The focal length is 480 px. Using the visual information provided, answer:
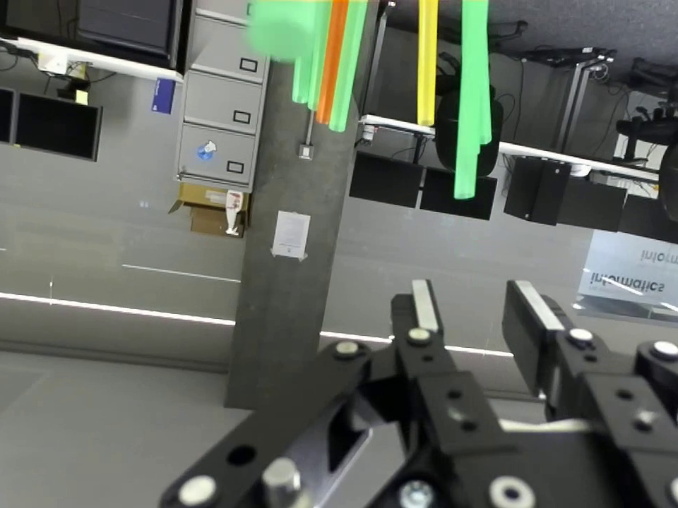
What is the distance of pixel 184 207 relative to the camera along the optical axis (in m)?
3.60

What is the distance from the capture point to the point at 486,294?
4.07 m

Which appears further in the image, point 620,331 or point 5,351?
point 620,331

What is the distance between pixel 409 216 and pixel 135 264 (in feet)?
6.86

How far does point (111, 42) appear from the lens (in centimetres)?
260.0

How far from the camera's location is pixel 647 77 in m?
3.09

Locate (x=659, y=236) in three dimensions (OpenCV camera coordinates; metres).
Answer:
(2.602, -0.141, 3.737)

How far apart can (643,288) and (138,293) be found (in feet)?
14.23

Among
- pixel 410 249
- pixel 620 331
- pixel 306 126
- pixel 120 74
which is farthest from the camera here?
pixel 620 331

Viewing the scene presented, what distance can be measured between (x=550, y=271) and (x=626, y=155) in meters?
1.17

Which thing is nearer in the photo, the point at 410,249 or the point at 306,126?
the point at 306,126

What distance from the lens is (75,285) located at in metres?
3.68

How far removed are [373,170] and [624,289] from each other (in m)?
2.71

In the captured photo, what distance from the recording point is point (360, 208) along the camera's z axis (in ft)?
12.36

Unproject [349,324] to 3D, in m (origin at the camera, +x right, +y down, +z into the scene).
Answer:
(0.091, 0.588, 4.013)

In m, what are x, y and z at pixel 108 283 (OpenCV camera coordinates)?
(-1.684, 0.220, 3.694)

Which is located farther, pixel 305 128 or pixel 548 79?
pixel 548 79

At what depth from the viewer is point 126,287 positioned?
12.174ft

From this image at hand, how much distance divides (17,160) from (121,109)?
2.552 feet

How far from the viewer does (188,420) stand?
321.3 centimetres

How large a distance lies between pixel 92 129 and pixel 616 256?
420.8 centimetres

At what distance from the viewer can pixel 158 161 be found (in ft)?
11.47

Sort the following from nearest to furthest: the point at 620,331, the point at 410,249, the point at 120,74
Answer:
the point at 120,74
the point at 410,249
the point at 620,331
